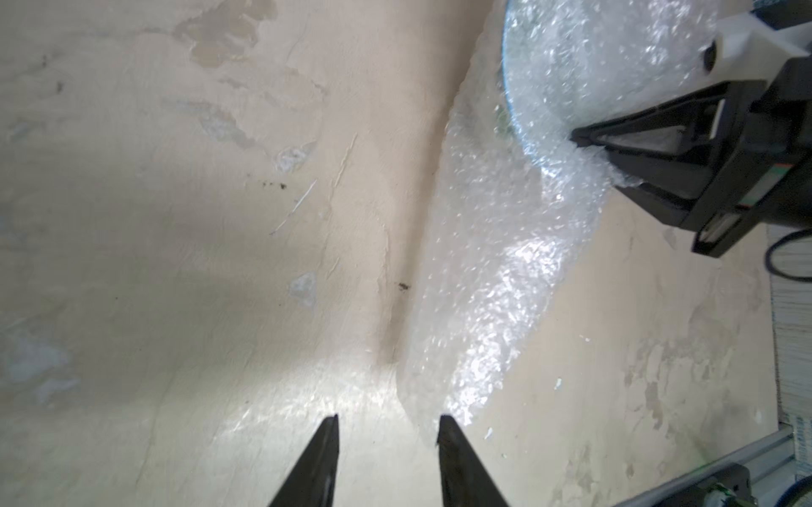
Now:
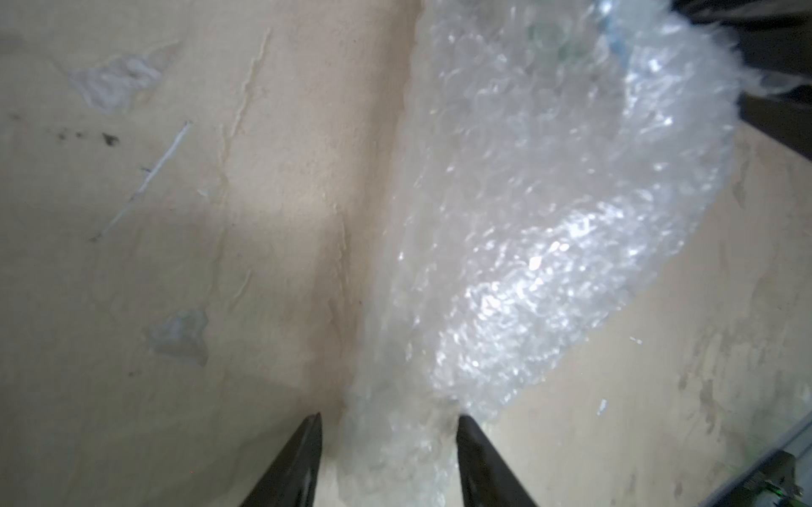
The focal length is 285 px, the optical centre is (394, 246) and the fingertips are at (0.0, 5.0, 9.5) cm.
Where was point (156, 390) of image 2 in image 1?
[290, 316]
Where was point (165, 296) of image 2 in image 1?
[298, 266]
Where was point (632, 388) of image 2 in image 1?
[582, 374]
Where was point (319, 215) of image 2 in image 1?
[375, 230]
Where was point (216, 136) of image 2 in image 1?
[328, 186]
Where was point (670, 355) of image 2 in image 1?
[615, 355]
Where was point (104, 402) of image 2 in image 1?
[267, 317]
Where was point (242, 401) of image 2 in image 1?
[330, 330]
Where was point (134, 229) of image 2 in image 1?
[288, 230]
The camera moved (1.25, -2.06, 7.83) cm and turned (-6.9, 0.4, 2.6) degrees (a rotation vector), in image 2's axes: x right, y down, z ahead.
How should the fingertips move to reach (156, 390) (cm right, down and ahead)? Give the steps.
Match in image 1: (290, 316)
Lens distortion: small
With the camera's turn undone = (290, 316) rotated by (6.9, -0.4, -2.6) degrees = (293, 285)
Disparity in x = 293 - 156 = 137 px
Pixels from centre = 293 - 394 = -101 px
Depth = (focal length * move right - pixels from centre * move ahead) / disparity = (285 * 1.25 - (-101) * 7.83) / 137 = (356.25 - (-790.83)) / 137 = 1147.08 / 137 = 8.4 cm
Right of the camera ≈ -7.0 cm
Down from the camera ≈ 4.0 cm
Offset = (right, down, depth) - fingertips = (-7.0, 4.0, 8.4) - (0.0, 5.0, 9.5) = (-7.0, -1.0, -1.1) cm
Between the fingers? no
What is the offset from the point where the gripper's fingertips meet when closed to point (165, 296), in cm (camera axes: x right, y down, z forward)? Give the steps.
Match in image 1: (298, 266)
Lens distortion: small
With the camera's turn undone = (298, 266) rotated by (6.9, -0.4, -2.6) degrees = (296, 236)
Disparity in x = 296 - 165 = 131 px
Pixels from centre = 296 - 394 = -98 px
Depth = (focal length * move right - pixels from centre * move ahead) / disparity = (285 * 1.25 - (-98) * 7.83) / 131 = (356.25 - (-767.34)) / 131 = 1123.59 / 131 = 8.6 cm
Right of the camera = (x - centre x) * depth / focal length = (165 - 394) * 8.6 / 285 = -6.9 cm
Down from the camera = (y - centre y) * depth / focal length = (296 - 246) * 8.6 / 285 = 1.5 cm
Offset = (right, down, depth) - fingertips = (-6.9, 1.5, 8.6) - (0.0, 5.0, 9.5) = (-6.9, -3.5, -0.9) cm
Between the fingers? no
